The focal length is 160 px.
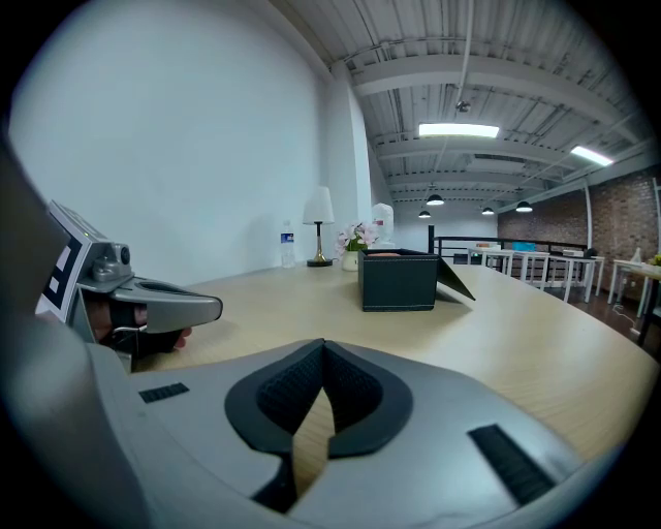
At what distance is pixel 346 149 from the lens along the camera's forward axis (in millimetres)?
1126

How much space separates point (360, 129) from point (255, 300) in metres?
1.791

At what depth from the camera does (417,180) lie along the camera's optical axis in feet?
12.237

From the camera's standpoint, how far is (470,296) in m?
0.220

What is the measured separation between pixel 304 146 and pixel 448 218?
4.907 meters

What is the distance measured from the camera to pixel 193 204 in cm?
41.7

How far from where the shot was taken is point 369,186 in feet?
4.936

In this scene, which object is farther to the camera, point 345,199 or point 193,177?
point 345,199

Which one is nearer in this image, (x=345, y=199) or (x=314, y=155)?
(x=314, y=155)

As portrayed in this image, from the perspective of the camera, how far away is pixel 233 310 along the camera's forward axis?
0.852 feet

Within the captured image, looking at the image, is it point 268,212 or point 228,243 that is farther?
point 268,212

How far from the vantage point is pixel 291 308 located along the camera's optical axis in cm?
27.7

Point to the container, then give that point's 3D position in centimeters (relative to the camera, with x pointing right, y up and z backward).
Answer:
[398,281], at (11.1, -3.0, -23.5)

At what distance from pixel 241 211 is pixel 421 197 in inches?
199.85

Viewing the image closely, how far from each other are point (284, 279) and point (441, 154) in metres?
3.835

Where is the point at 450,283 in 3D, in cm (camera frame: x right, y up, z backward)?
(23.9, -4.1, -25.8)

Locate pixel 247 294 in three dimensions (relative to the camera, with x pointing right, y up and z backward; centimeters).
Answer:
(-19.6, -7.9, -34.9)

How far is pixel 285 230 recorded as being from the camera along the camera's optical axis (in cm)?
71.6
